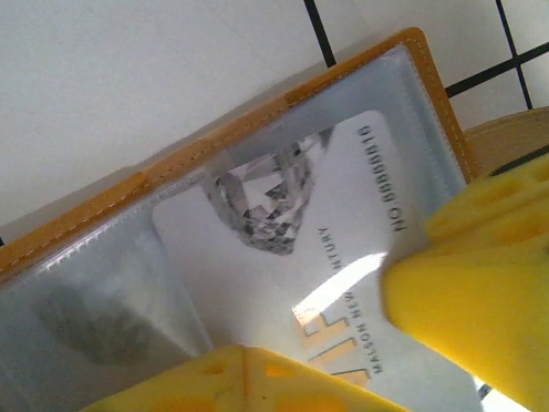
How far above or below the gripper's pointing line is the card holder located at (78,310) in the wrist camera image? Use mm. Leave out the unit. Count down as positive.
-19
Estimate how far the card holder located at (78,310) sits to the left or right of the gripper tips. Use mm. Leave out the unit. Use signs: + is right.
-30
